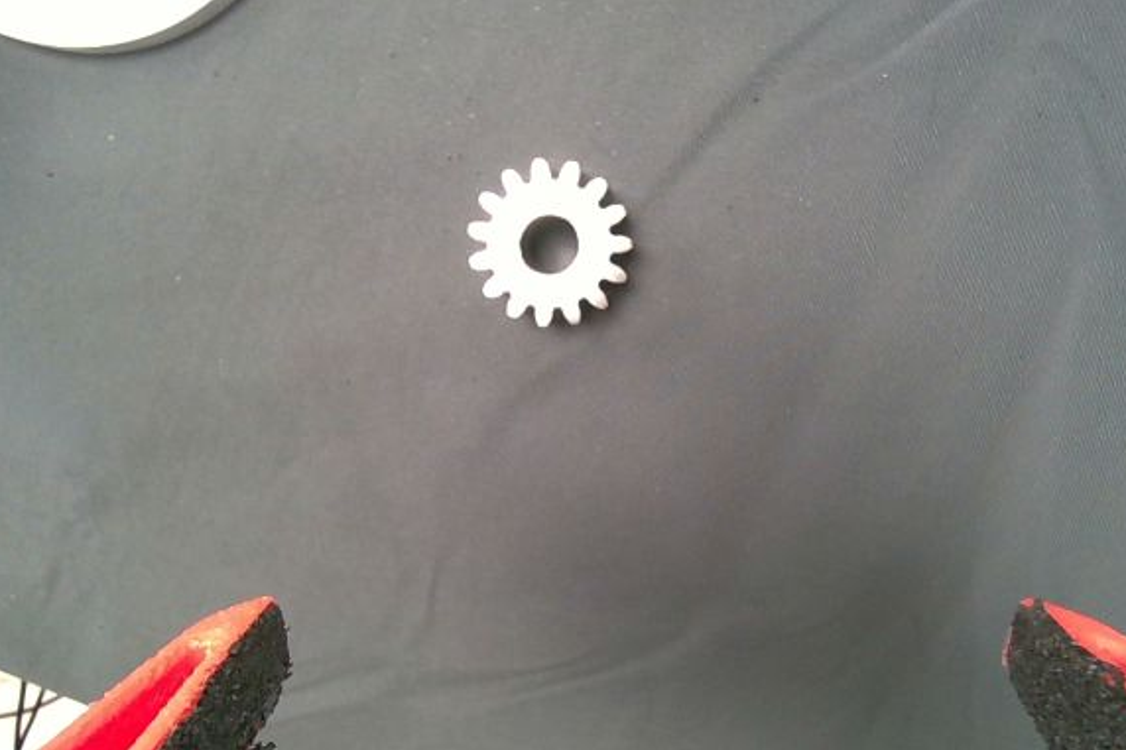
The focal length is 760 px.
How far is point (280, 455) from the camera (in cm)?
23.4
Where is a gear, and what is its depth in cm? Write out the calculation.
Location: (548, 195)
Edge pixels: (550, 168), (550, 321)
Apparent span = 321 − 168 = 153 px
Real span ≈ 3.8 cm
Distance = focal length × real span ÷ apparent span = 760 × 3.8 ÷ 153 = 18.9 cm
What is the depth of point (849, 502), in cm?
22.9
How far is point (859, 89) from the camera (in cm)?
20.1
